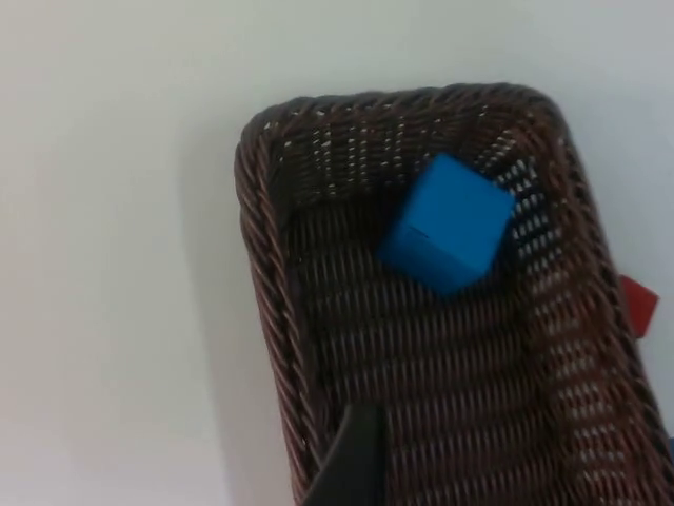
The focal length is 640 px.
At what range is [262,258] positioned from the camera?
0.303 meters

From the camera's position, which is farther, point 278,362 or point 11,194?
point 11,194

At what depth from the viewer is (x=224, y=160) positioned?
38.3cm

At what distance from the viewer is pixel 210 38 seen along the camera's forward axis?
40.1 cm

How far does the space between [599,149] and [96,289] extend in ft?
1.126

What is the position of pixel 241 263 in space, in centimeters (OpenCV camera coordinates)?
(-5.7, -0.1, 37.1)

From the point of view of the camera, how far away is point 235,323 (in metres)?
0.361

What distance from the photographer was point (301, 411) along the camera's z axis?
0.292m

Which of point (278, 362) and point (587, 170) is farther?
point (587, 170)

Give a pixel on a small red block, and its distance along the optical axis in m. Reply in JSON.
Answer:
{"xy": [639, 304], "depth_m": 0.398}

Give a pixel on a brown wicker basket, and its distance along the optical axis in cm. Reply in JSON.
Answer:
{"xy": [265, 254], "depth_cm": 30.4}

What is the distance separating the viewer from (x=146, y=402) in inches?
13.34

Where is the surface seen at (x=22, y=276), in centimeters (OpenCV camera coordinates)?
(-16.6, 0.6, 33.9)

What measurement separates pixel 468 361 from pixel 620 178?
18.4 cm

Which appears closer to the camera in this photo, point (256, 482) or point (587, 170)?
point (256, 482)

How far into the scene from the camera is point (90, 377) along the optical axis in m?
0.335

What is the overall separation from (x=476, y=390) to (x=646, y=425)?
89 mm

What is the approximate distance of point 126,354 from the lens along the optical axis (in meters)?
0.342

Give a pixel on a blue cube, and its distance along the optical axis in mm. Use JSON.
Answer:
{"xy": [448, 221], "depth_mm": 333}

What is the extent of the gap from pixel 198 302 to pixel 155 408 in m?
0.060
